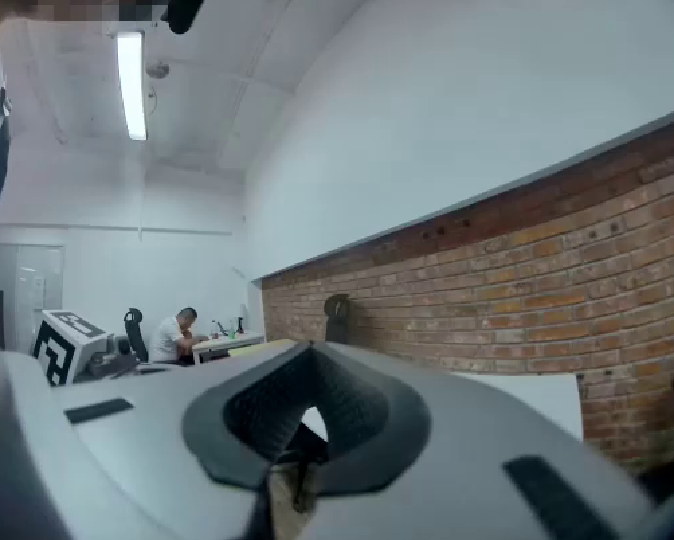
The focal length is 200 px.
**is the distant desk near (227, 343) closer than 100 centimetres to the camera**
Nope.

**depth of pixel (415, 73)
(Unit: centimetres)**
66.4 centimetres.

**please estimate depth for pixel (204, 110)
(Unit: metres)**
1.449 metres.

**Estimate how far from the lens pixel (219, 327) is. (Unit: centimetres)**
215.7 centimetres.

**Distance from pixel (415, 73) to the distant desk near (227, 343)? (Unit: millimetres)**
2436 millimetres.

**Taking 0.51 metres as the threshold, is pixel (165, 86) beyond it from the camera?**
Yep.

